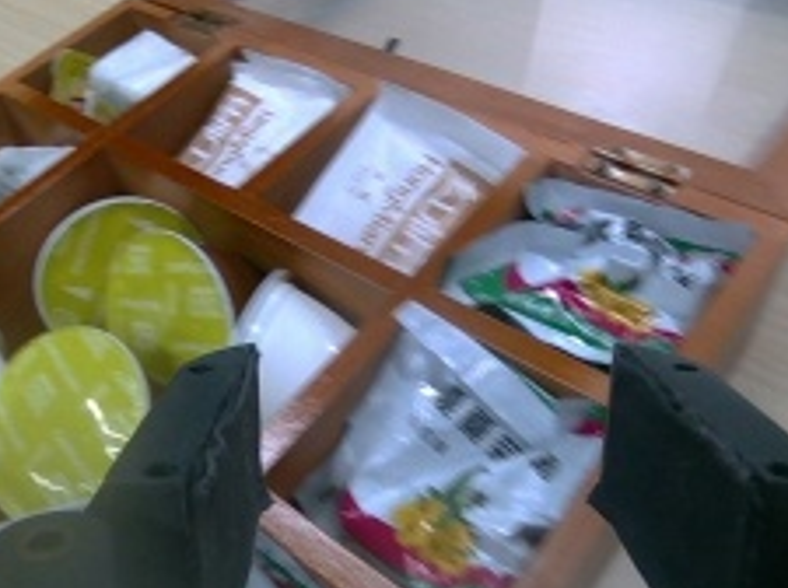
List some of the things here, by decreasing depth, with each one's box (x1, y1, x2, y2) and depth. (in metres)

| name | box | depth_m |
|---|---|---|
| white paper sachet | [84, 32, 196, 122] | 0.280 |
| white paper sachet | [179, 52, 347, 186] | 0.262 |
| white paper sachet | [294, 84, 525, 273] | 0.225 |
| white creamer cup | [235, 270, 354, 420] | 0.191 |

